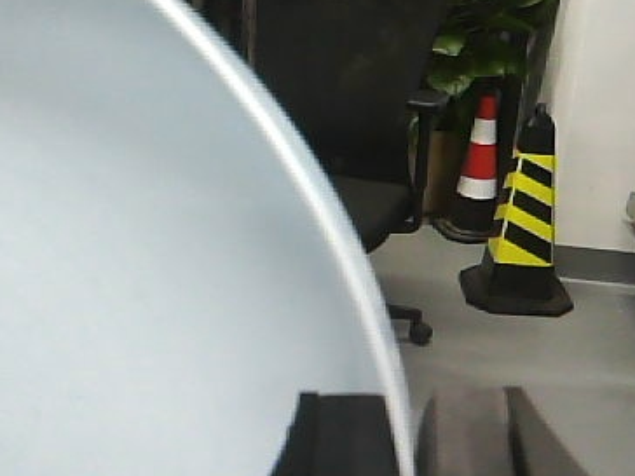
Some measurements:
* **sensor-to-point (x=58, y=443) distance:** 161mm
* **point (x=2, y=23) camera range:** 141mm
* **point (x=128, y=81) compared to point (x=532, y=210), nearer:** point (x=128, y=81)
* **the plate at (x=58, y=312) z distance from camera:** 157mm
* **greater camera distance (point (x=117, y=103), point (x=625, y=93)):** point (x=625, y=93)
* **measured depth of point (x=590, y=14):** 2461mm
